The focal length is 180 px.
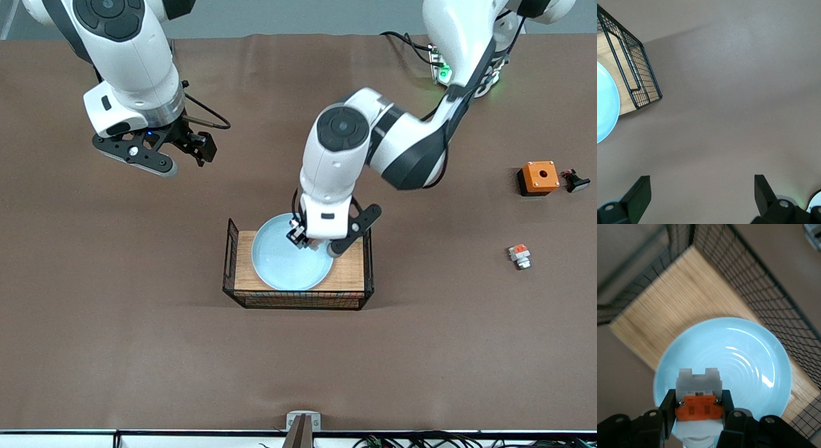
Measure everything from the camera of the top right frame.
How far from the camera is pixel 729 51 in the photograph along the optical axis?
510 millimetres

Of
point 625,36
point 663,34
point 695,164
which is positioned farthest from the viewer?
point 695,164

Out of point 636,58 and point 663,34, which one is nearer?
point 636,58

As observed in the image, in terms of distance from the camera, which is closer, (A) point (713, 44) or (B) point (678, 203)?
(A) point (713, 44)

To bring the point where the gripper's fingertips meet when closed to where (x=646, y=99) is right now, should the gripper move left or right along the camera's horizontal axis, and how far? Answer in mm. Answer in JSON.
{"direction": "left", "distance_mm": 117}

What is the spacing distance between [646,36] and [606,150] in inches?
13.32

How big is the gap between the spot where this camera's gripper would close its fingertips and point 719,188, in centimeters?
45.2

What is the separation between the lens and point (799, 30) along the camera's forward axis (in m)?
0.518

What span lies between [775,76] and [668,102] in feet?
1.061

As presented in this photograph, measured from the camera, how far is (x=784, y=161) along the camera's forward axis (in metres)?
0.581

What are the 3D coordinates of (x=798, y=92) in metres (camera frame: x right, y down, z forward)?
(0.278, -0.061, 0.548)

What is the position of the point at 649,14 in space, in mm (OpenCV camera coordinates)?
(-157, -255, 476)

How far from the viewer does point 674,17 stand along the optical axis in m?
0.482

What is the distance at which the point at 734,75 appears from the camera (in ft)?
1.712

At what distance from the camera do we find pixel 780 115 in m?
0.554

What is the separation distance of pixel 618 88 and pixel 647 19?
0.785 ft

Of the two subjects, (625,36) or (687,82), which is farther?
(687,82)

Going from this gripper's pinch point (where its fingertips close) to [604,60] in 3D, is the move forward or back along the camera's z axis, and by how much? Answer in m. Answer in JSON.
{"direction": "forward", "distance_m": 0.172}

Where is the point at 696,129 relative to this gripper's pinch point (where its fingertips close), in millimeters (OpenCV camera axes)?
(-29, -9, 373)

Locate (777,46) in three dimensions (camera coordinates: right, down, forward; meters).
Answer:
(0.200, -0.191, 0.519)

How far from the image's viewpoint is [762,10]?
500mm

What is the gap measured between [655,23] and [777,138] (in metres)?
0.489

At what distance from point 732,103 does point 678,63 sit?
190 millimetres

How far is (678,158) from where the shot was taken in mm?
546

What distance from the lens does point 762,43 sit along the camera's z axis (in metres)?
0.515

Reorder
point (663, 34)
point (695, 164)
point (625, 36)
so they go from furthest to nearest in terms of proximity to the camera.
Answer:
point (695, 164) → point (663, 34) → point (625, 36)

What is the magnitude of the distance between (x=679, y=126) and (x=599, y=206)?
0.345 metres
